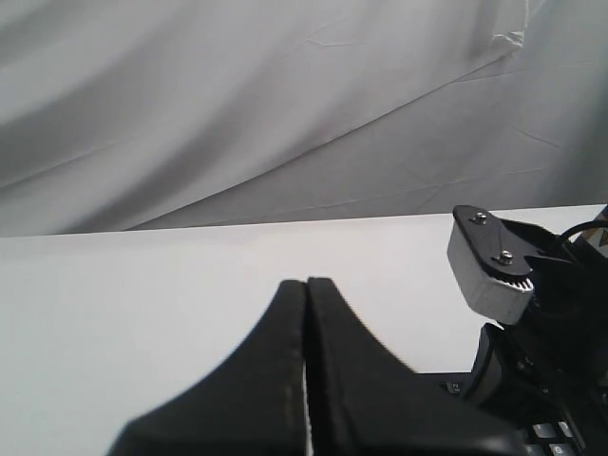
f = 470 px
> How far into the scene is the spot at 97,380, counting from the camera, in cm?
About 33.2cm.
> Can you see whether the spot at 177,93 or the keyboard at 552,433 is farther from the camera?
The spot at 177,93, by depth.
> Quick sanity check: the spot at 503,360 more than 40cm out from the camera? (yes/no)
No
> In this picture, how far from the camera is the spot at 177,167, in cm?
I'd say 74.4cm.
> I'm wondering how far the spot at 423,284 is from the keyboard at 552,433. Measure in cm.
Somewhere around 16.0cm.
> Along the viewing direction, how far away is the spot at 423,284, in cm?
About 37.7cm from the camera.
